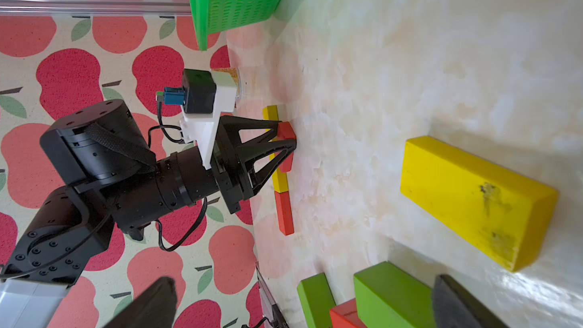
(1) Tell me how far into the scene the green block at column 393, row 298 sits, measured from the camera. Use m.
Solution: About 0.156 m.
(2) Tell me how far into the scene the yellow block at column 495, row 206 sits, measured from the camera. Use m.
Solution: About 0.103 m.
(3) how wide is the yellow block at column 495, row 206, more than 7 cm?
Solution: Nope.
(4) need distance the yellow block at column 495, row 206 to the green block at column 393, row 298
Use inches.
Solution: About 3.3 in.
